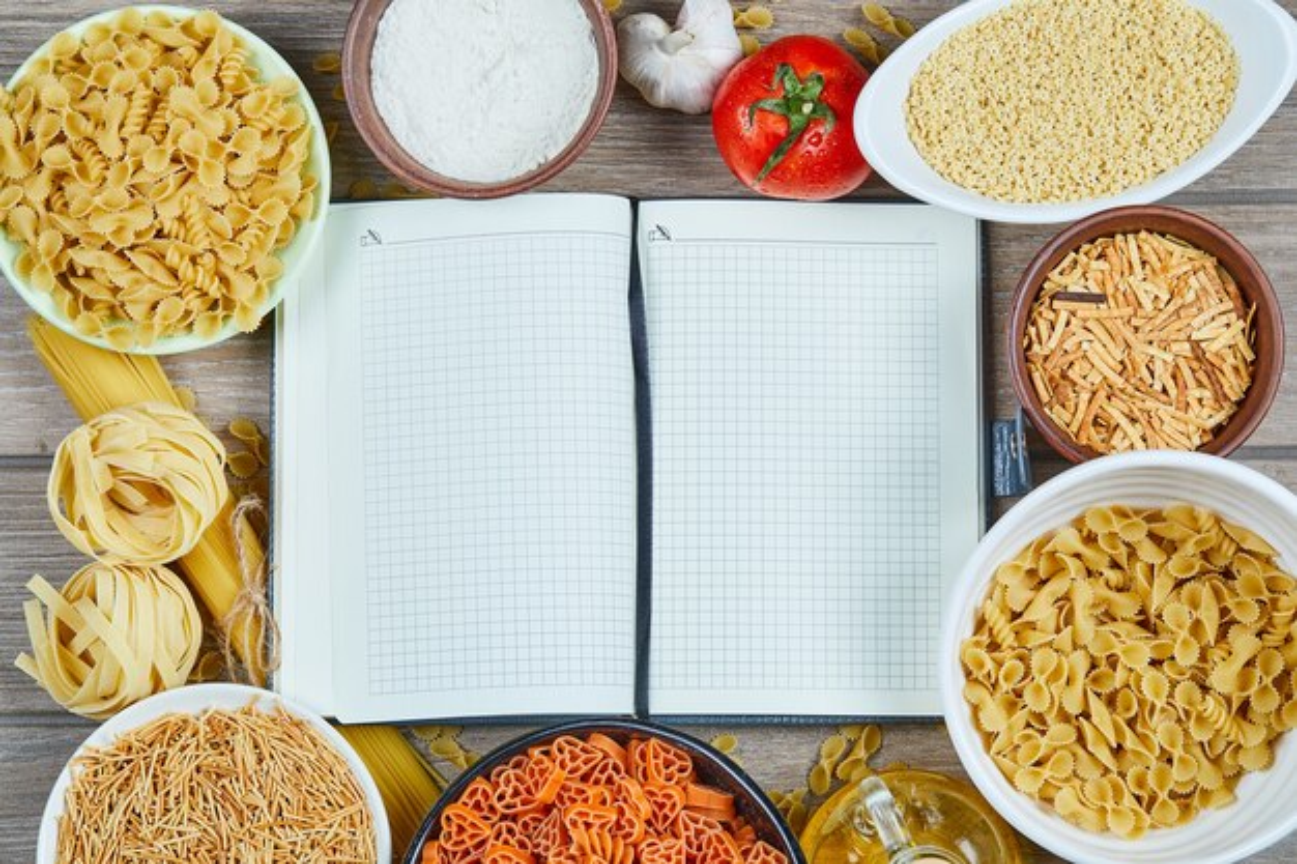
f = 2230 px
distance from the notebook left page at [477, 456] to the spaghetti bundle at [222, 539] is roughly 11.0 cm
The brown ceramic bowl at [1198, 239] measures 10.5 cm across.
To fit around the notebook left page at [477, 456], the fingers should spread 13.6 cm.
In reality, the notebook right page at [809, 450] is 13.3 cm wide.
The width of the open notebook is 28.7 cm.
A ruler laid along the notebook left page at [477, 456] would read about 20.9 cm.
